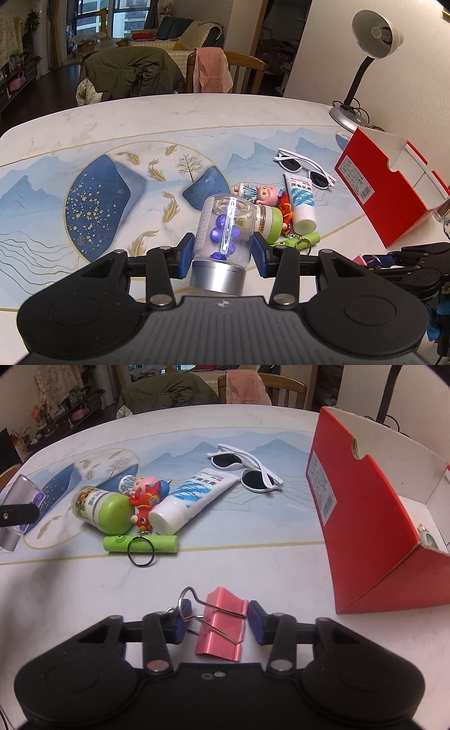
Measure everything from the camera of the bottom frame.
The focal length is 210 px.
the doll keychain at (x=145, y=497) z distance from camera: 8.2 in
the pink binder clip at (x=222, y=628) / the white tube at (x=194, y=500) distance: 5.3 in
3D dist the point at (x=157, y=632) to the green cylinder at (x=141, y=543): 5.3 in
